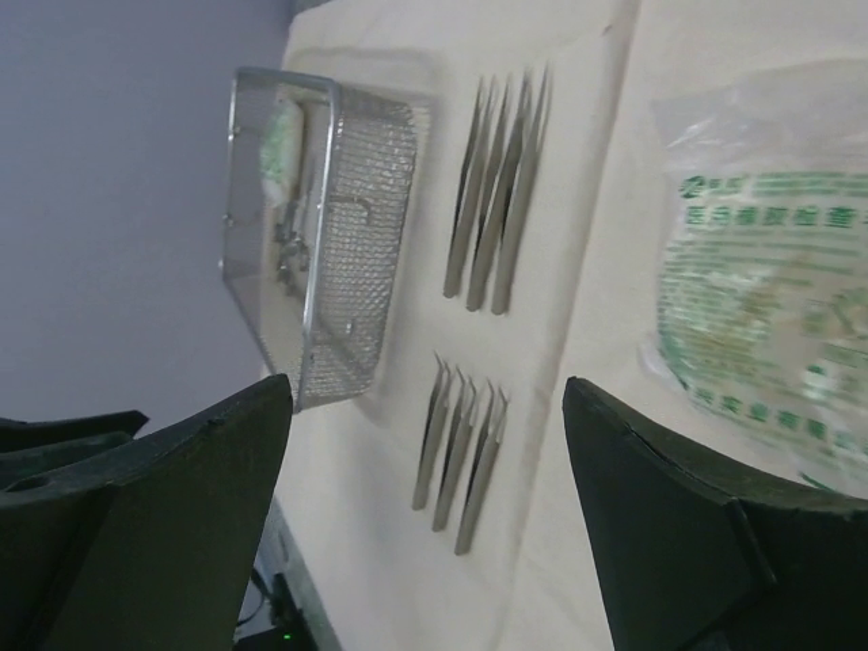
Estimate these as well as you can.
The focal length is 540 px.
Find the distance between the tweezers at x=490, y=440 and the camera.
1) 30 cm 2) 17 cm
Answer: 1)
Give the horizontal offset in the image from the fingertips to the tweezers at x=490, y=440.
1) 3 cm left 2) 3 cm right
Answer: 2)
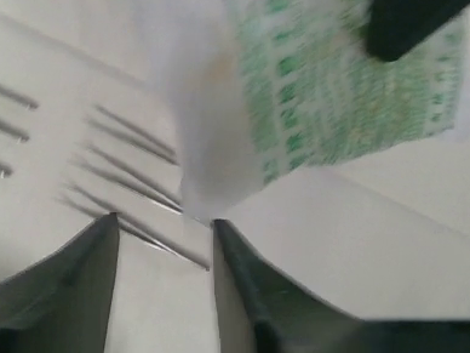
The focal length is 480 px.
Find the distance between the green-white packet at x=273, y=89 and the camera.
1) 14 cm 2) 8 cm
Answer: 1)
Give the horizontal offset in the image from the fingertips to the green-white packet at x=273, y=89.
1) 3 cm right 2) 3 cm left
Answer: 1)
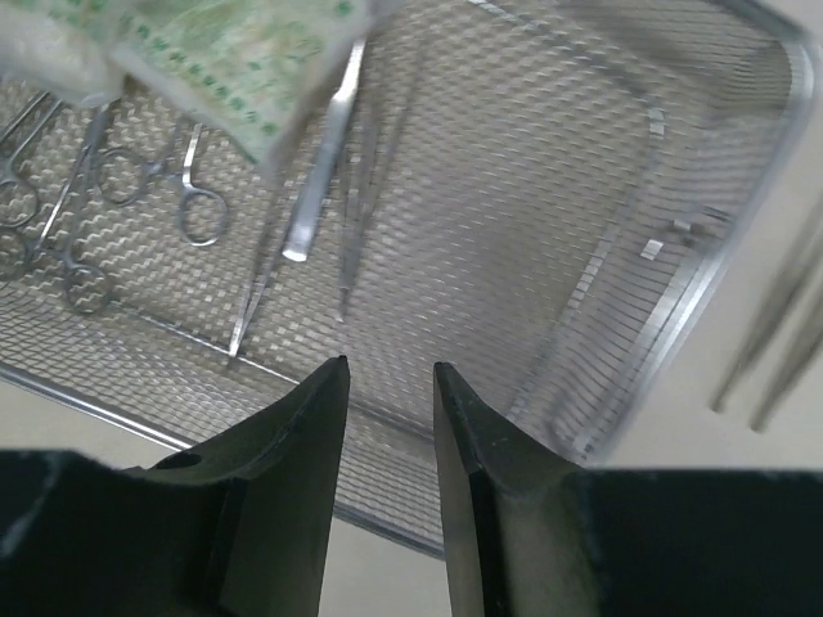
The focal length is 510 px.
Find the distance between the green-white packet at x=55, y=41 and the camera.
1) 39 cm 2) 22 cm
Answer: 2)
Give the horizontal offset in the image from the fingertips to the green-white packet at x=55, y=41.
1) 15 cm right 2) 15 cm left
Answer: 2)
